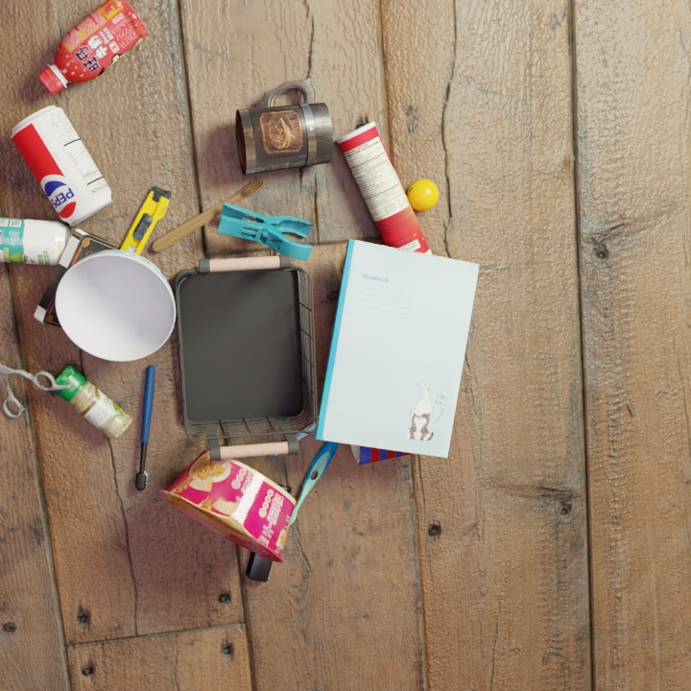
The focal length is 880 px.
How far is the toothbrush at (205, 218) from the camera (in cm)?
112.2
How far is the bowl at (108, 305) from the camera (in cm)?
107.8
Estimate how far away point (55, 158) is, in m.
1.033
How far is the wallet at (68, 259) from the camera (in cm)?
109.6
